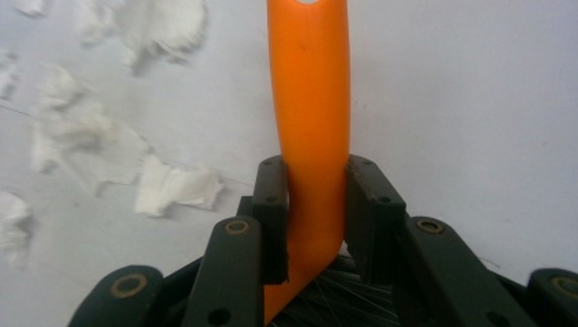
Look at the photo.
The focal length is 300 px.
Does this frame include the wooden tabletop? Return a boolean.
false

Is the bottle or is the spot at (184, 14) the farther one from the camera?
I can't find the bottle in this picture.

